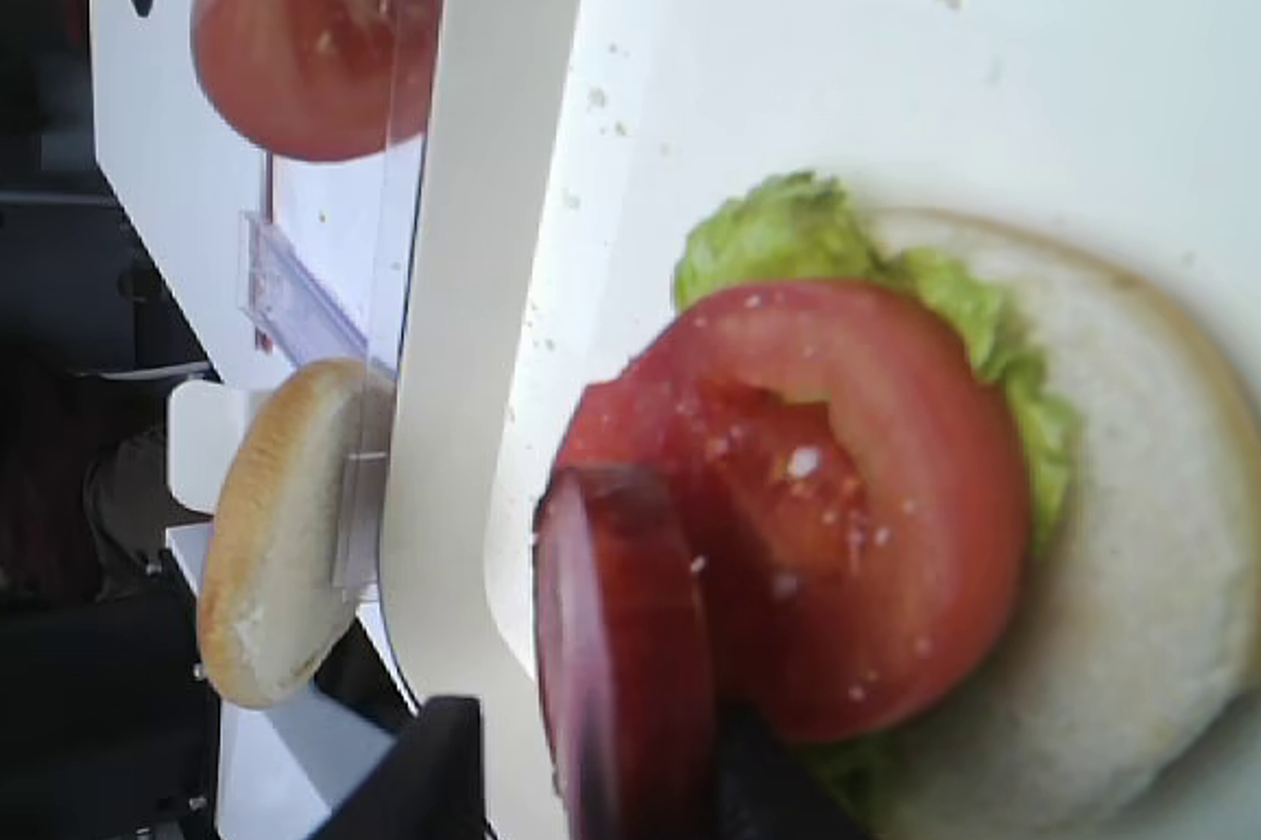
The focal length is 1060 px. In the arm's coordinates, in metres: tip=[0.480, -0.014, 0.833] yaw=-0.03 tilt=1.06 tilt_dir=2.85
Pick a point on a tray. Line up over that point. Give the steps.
Tray: pixel (1102, 125)
Spot straight below the gripper: (937, 698)
Gap right in the picture ≈ 0.020 m
Gap up in the picture ≈ 0.073 m
Picture right, in the arm's axes = (cos(yaw), sin(yaw)) = (cos(-0.03), sin(-0.03)) = (1.000, -0.030)
Picture up, in the arm's axes = (-sin(yaw), cos(yaw)) = (0.030, 1.000)
Move = gap right × picture right + gap up × picture up = 0.020 × (1.000, -0.030) + 0.073 × (0.030, 1.000) = (0.022, 0.072) m
New position = tip + move = (0.480, -0.014) + (0.022, 0.072) = (0.502, 0.058) m
Distance to move = √(0.022² + 0.072²) = 0.075 m
Lined up already (within 0.02 m)? 0.075 ≥ 0.02, so no
